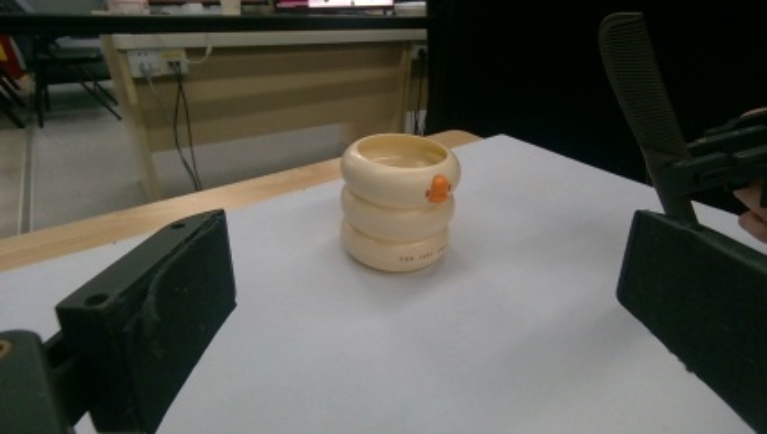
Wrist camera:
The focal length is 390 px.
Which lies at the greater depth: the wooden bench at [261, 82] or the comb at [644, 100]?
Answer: the wooden bench
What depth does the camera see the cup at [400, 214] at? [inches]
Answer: 12.5 inches
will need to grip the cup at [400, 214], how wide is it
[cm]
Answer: 9.9 centimetres
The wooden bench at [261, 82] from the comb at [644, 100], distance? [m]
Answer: 1.505 metres
